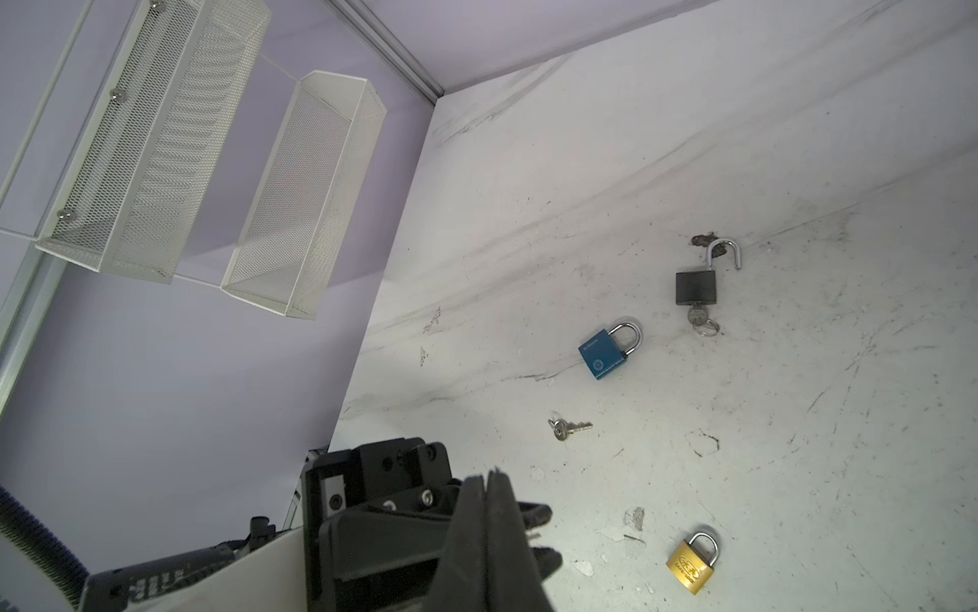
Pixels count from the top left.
To push the black padlock at (694, 283) off the nearer of the photo's left and right edges, which side of it do I poke, right or left?
Options: left | right
left
Pushing the gold padlock at (687, 564) leftward: does that bring it nearer the image centre?
Options: yes | no
yes
With a dark bar growing down from the image's top, would the key at (565, 428) stay uncovered longer than the black padlock at (694, 283)?
Options: no | yes
yes
From the viewpoint of someone looking back toward the camera, is the black padlock at (694, 283) on their right or left?
Options: right | left
left
